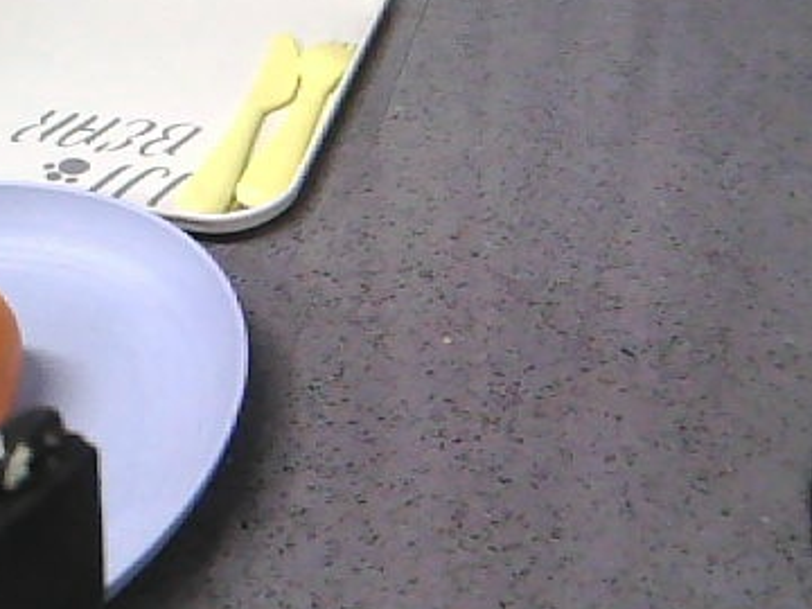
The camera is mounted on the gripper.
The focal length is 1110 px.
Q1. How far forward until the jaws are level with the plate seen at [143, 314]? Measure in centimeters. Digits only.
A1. 27

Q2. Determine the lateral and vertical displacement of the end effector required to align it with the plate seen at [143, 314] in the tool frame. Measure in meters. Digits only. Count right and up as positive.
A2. (-0.11, -0.12)

